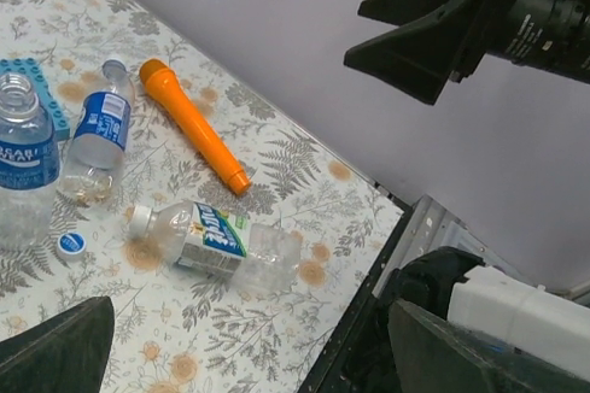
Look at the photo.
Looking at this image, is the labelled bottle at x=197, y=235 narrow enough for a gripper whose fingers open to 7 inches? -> Yep
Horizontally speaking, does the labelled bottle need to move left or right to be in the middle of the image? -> Right
